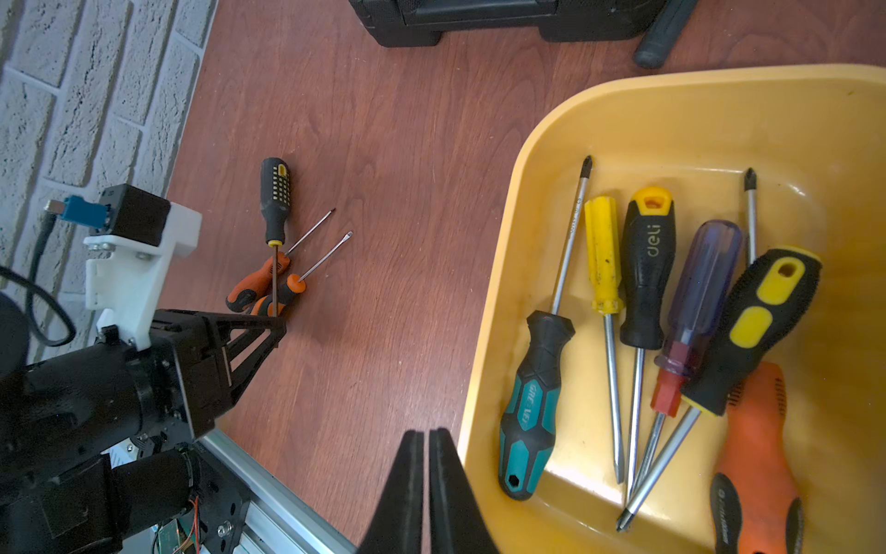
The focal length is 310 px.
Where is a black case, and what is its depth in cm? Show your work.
Pixel: (401, 21)
Endpoints: (362, 23), (651, 23)
Span in the image = 651 − 362 = 289 px
Real span ≈ 23.4 cm
Depth = focal length × real span ÷ span in the image = 310 × 23.4 ÷ 289 = 25.1 cm
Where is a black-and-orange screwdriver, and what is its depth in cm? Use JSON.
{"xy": [293, 287], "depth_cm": 30.7}
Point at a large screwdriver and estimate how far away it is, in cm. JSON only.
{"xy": [527, 437], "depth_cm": 18.0}
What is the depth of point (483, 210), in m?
0.25
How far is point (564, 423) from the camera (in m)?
0.20
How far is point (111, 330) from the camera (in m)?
0.19
